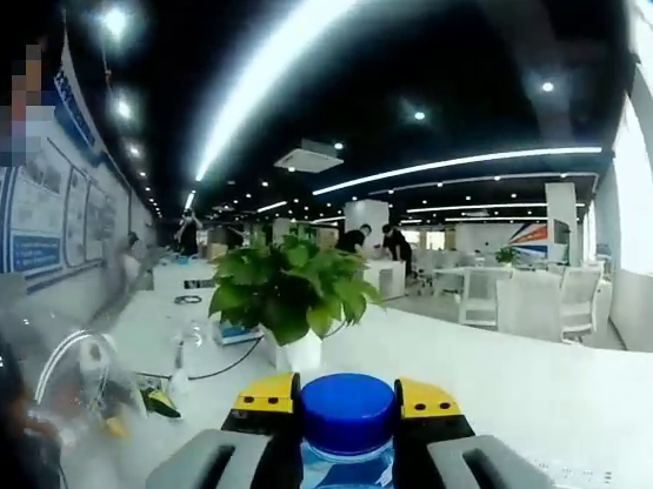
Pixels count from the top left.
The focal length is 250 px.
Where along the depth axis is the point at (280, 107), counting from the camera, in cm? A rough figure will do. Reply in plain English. From the lens, the point at (280, 107) is about 281 centimeters away.
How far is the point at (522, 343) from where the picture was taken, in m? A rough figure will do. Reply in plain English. In this image, the depth of the point at (522, 343) is roughly 0.56 meters.
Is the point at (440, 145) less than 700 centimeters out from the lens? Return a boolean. True
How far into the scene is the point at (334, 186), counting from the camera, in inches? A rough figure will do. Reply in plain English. The depth of the point at (334, 186) is 203 inches.
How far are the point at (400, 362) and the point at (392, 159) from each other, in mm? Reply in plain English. From the point at (400, 362) to the point at (392, 159) it is 3957 millimeters.
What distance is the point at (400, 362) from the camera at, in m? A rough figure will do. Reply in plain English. Along the camera's viewing axis, the point at (400, 362) is 0.57 meters out.
